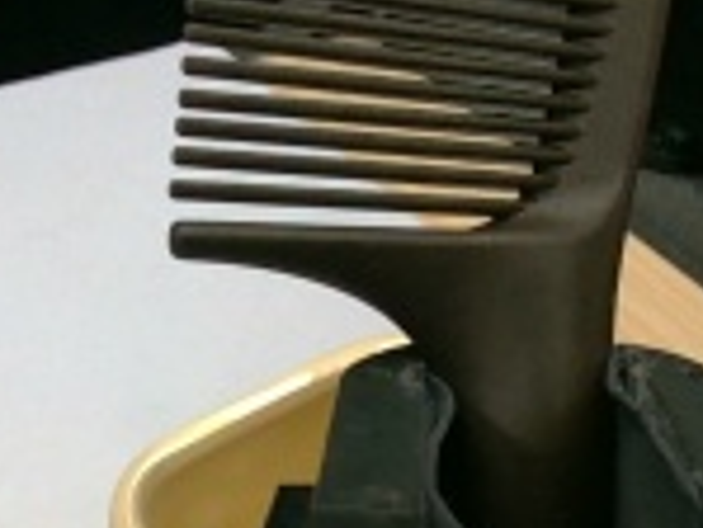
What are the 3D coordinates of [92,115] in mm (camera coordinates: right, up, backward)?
(-112, 64, -468)

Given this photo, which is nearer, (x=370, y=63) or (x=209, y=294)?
(x=370, y=63)

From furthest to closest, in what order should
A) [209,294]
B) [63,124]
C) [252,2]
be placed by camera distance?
[63,124] > [209,294] > [252,2]

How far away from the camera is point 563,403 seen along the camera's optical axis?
0.086 m

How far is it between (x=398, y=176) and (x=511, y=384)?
20 mm

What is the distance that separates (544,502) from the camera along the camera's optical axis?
0.086 m

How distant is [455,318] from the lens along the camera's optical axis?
0.288ft

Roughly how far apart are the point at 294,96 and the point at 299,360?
0.275 metres

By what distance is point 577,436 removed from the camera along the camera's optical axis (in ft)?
0.284

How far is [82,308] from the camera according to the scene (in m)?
0.375

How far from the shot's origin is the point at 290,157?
91mm

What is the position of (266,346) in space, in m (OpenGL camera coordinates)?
(-0.029, -0.030, -0.366)

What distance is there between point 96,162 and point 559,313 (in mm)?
380

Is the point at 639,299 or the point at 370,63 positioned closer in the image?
the point at 370,63

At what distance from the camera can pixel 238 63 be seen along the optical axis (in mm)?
91

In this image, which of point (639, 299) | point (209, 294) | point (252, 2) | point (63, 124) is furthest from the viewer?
point (63, 124)

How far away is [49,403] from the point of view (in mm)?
339

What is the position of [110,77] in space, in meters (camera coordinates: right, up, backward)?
(-0.109, 0.084, -0.491)

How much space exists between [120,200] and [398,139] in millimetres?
348

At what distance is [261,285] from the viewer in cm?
39.0

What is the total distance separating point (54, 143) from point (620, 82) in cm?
39.2

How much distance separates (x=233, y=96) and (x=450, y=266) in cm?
2.4
